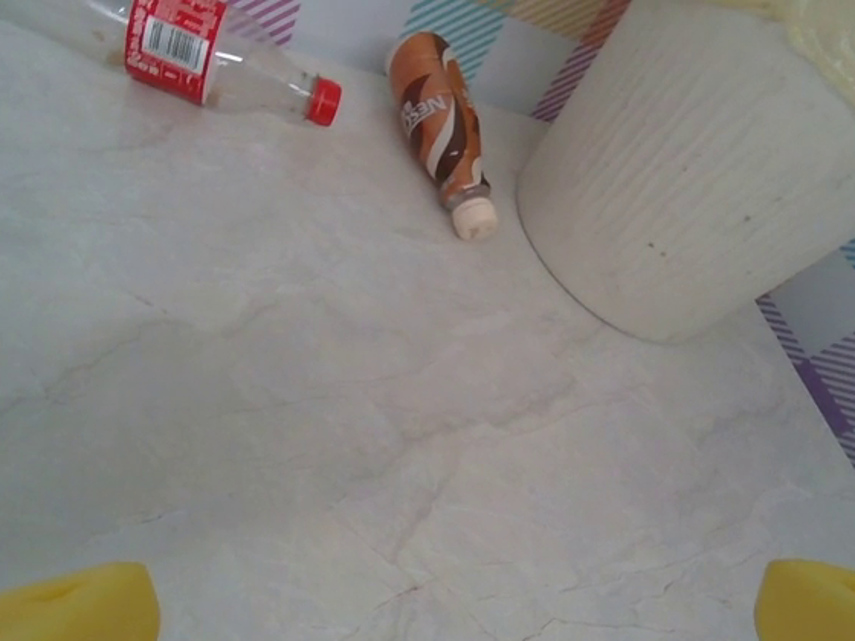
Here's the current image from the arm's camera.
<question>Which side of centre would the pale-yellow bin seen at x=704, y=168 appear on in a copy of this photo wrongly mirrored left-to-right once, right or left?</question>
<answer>Left</answer>
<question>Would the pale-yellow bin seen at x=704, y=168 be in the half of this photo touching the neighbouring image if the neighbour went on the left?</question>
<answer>No</answer>
